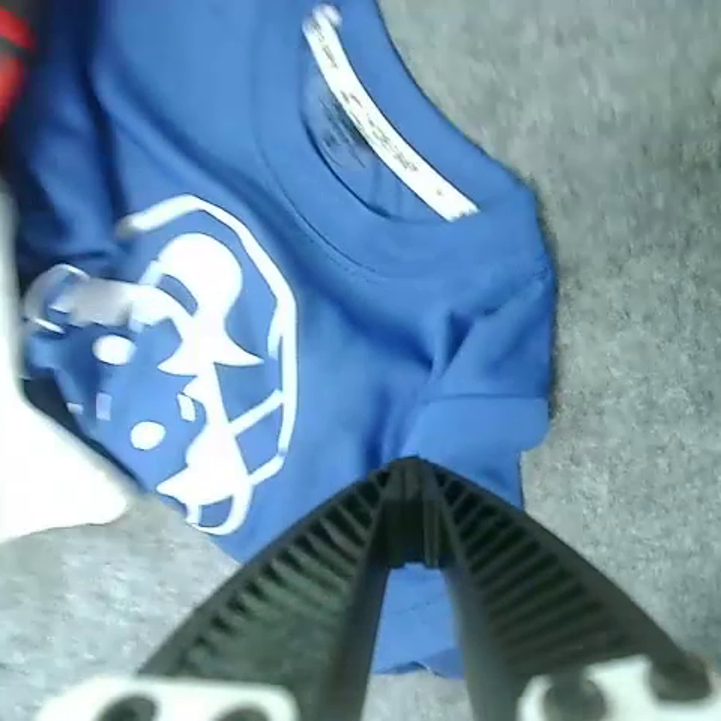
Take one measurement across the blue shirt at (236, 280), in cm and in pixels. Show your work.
Real size: about 19.3 cm
Endpoints: (23, 280), (552, 280)
Apparent size = 552 - 23 = 529 px
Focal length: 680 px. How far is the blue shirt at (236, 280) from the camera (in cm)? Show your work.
Depth = focal length * real size / apparent size = 680 * 19.3 / 529 = 24.8 cm
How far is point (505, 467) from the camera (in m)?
0.247
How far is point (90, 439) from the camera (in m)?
0.256
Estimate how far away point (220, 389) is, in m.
0.244
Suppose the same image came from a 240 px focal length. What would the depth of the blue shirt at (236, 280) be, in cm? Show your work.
Depth = focal length * real size / apparent size = 240 * 19.3 / 529 = 8.8 cm
